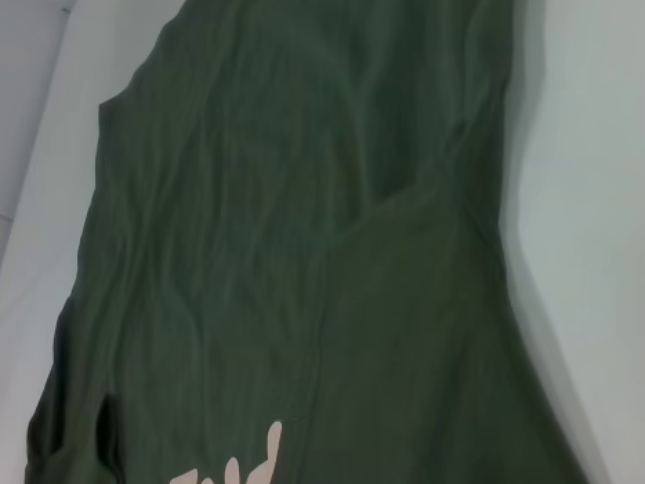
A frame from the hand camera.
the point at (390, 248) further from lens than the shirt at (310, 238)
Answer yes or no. no
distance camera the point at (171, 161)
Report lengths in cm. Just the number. 64.2
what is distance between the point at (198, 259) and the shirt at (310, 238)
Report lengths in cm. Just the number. 14.0
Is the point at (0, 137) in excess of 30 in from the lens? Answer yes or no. yes
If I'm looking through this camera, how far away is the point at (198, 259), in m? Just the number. 0.531
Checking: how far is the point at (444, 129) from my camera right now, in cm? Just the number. 35.0
